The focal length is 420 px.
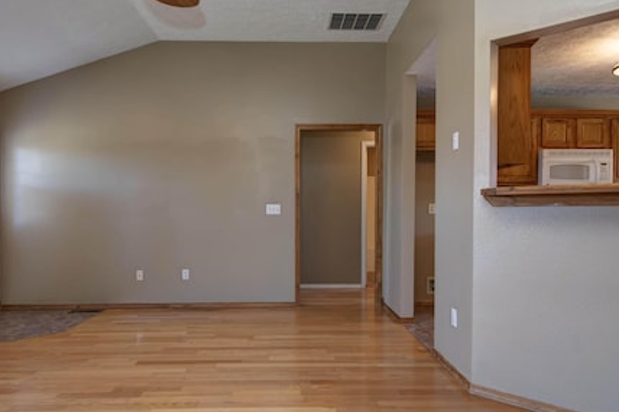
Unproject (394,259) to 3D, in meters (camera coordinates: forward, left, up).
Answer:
(4.51, -0.91, -0.58)

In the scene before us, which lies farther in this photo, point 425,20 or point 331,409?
point 425,20

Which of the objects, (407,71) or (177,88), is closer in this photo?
(407,71)

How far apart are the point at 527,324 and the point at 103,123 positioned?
4617 millimetres

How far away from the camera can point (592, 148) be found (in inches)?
193

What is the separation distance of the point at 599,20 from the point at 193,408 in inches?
119

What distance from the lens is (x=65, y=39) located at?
4.17 metres

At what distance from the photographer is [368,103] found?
493 centimetres

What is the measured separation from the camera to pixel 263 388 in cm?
263

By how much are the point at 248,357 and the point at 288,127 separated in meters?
2.69

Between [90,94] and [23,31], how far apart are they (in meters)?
1.04

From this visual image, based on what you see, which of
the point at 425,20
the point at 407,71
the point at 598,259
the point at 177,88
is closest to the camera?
the point at 598,259

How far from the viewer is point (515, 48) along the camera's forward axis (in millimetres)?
2548

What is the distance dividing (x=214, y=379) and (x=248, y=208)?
2.40 meters

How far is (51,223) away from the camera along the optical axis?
479cm

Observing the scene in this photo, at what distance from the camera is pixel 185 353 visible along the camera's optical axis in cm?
329

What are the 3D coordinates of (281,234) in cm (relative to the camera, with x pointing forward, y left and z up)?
(489, 33, -34)

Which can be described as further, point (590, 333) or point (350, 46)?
point (350, 46)

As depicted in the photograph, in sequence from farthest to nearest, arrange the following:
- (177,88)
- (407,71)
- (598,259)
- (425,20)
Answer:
(177,88)
(407,71)
(425,20)
(598,259)

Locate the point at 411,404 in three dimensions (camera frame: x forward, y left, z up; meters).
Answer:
(2.41, -0.59, -1.14)

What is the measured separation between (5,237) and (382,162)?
4346 mm

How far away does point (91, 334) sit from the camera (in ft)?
12.4

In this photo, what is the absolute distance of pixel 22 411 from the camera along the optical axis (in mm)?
2316
